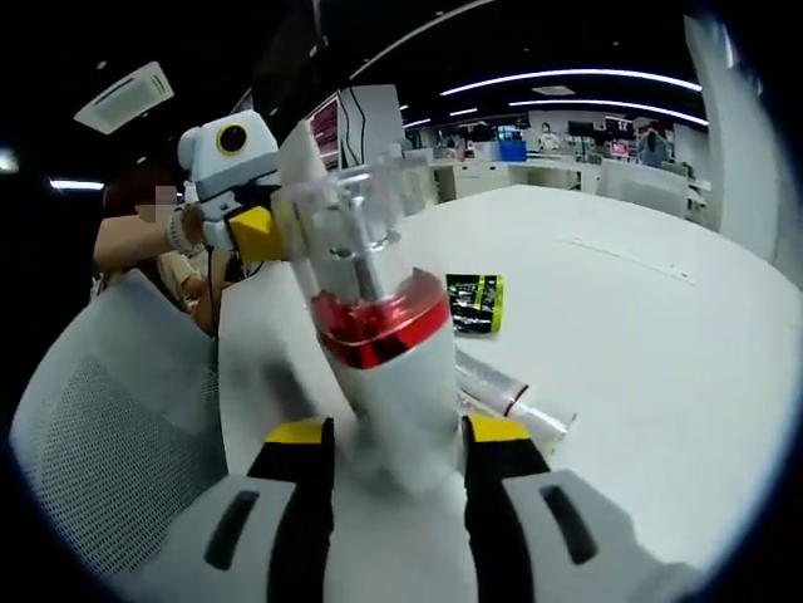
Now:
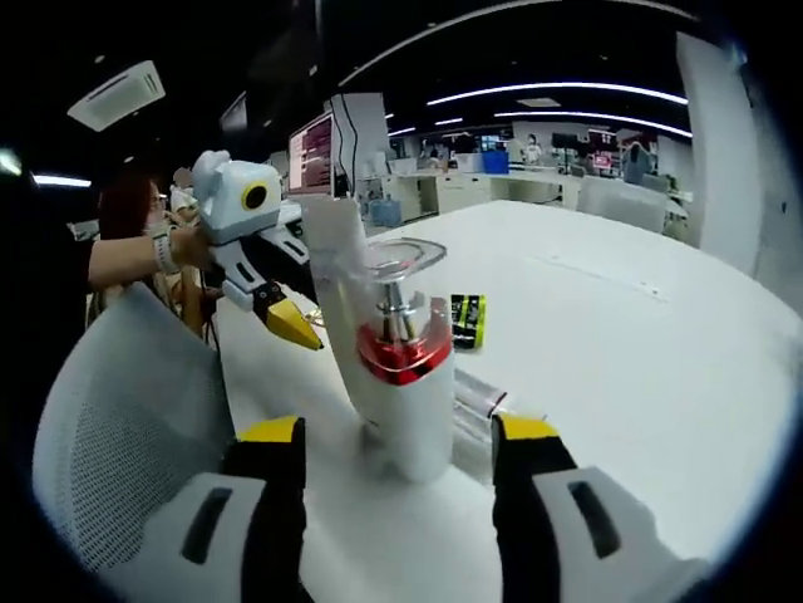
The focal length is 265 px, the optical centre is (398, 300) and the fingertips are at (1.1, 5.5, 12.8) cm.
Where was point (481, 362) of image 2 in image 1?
[498, 349]
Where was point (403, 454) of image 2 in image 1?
[393, 456]
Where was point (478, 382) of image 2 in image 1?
[495, 372]
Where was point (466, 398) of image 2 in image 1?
[476, 391]
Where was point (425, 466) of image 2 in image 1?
[423, 475]
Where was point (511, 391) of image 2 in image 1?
[533, 383]
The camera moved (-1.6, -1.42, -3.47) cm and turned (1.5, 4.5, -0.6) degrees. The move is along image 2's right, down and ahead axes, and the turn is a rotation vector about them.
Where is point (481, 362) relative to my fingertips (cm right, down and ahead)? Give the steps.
In image 1: (498, 349)
Lens distortion: small
Without the rotation = (498, 349) rotated by (-1.5, -4.5, 0.6) degrees = (475, 356)
Disparity in x = 475 - 481 = -6 px, too small to triangulate
Estimated depth ≈ 26.5 cm
Right of the camera ≈ 8.7 cm
Down from the camera ≈ 6.5 cm
Offset = (right, down, depth) - fingertips = (8.7, 6.5, 26.5) - (1.1, 5.5, 12.8) = (7.6, 1.0, 13.7) cm
Between the fingers? no
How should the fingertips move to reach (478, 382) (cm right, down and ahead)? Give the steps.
In image 1: (495, 372)
Lens distortion: small
Without the rotation = (495, 372) rotated by (-1.5, -4.5, 0.6) degrees = (472, 378)
Disparity in x = 472 - 478 = -6 px, too small to triangulate
Estimated depth ≈ 20.7 cm
Right of the camera ≈ 6.7 cm
Down from the camera ≈ 6.8 cm
Offset = (right, down, depth) - fingertips = (6.7, 6.8, 20.7) - (1.1, 5.5, 12.8) = (5.6, 1.3, 7.9) cm
Between the fingers? no
